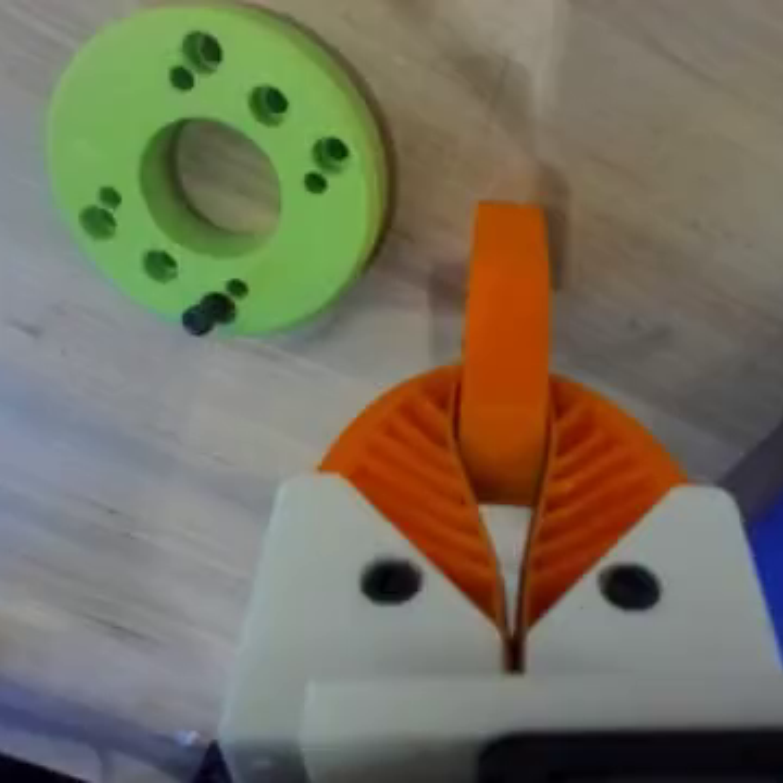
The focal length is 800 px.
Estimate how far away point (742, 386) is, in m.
0.27
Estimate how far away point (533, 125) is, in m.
0.23
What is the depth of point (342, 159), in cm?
21.9
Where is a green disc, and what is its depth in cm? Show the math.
Position in the image: (181, 66)
Endpoints: (51, 171), (386, 171)
Span in pixels = 386 − 51 = 335 px
Physical span ≈ 9.2 cm
Depth = focal length × physical span / span in pixels = 800 × 9.2 / 335 = 22.0 cm
